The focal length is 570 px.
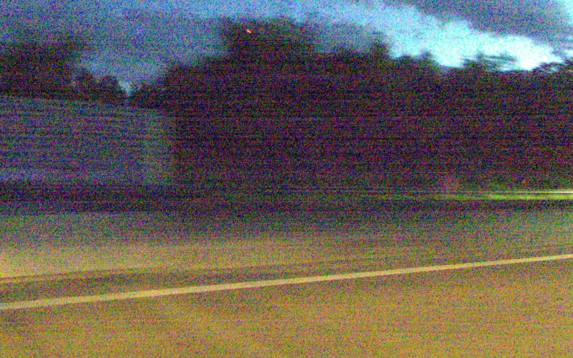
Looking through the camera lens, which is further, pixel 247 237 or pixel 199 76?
pixel 199 76

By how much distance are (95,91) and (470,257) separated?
28.0 m

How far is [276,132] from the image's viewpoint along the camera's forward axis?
1465 inches

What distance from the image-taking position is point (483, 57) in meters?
61.6

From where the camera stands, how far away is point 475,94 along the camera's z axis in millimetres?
49394

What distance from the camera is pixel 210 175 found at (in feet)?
112

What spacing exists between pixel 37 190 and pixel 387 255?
63.7 feet

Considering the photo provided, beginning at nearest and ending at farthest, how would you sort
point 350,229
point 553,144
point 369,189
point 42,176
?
point 350,229, point 42,176, point 369,189, point 553,144

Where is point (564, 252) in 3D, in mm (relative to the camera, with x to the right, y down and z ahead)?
(5731, 1470, 12631)

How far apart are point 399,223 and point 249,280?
4.25 m

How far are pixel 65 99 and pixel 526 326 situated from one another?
2966 centimetres

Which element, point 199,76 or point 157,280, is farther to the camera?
point 199,76

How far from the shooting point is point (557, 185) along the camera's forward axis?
5551cm

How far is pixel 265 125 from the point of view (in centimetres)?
3705

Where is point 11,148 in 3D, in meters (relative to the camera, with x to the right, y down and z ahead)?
(-12.37, -1.34, 24.45)

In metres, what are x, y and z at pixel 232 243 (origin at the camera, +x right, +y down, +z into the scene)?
(-0.87, 0.97, 9.03)

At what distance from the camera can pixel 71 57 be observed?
3198 centimetres

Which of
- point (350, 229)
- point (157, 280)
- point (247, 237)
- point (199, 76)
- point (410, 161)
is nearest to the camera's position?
point (157, 280)

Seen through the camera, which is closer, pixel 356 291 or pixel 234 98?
pixel 356 291

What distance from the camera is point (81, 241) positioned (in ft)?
24.9

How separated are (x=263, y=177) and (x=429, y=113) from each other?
19.5 meters

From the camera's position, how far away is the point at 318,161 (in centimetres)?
4079

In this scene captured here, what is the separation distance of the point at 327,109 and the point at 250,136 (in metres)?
6.58
